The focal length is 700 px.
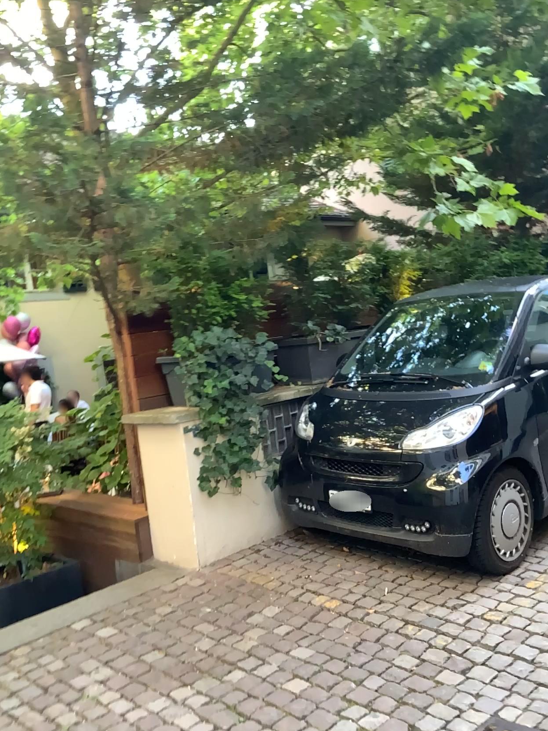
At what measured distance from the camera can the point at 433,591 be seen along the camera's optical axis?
11.5ft

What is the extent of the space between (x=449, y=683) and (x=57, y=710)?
1525mm

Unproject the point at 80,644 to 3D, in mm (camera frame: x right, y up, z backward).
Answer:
(-914, -1315, -3378)

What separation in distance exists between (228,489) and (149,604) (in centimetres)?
88

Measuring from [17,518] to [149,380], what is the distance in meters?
1.22

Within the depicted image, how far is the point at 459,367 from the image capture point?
414 centimetres

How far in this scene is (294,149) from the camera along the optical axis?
4348 mm

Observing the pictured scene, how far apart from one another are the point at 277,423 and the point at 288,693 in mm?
2207

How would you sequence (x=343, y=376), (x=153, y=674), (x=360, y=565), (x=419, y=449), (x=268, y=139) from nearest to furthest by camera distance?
(x=153, y=674)
(x=419, y=449)
(x=360, y=565)
(x=268, y=139)
(x=343, y=376)

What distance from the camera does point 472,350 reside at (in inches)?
167

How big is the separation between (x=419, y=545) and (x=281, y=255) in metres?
2.14

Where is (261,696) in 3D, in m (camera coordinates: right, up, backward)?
(-0.05, -1.28, -2.76)

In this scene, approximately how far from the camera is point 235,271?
184 inches

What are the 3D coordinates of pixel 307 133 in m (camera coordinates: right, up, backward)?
(0.21, 1.44, -4.33)

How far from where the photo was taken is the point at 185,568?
424 centimetres

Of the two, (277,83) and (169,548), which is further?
(169,548)

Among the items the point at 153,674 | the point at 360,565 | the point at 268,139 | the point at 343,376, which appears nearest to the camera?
the point at 153,674

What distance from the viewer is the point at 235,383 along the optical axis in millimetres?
4382

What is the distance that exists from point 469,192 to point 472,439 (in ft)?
5.95

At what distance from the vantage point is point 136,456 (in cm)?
462

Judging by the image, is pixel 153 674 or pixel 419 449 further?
pixel 419 449

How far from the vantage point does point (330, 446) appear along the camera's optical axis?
402 centimetres

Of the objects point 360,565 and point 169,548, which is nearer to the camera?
point 360,565
